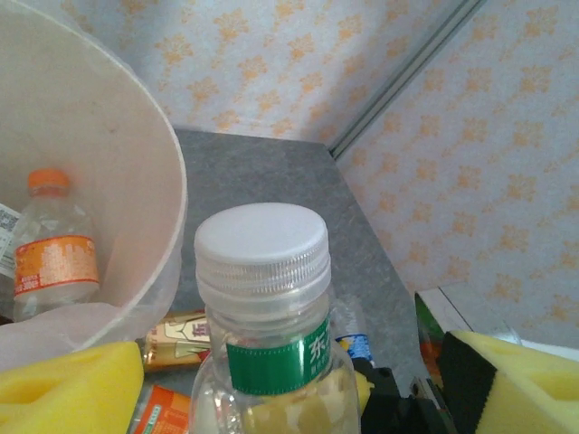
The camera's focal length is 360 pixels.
Would cropping away the right half of this picture keep the part of the bin seen at column 79, row 115 in view?
A. no
B. yes
B

If the camera panned left, would the bin seen at column 79, row 115's distance from the centre of the view grow?
A. no
B. yes
A

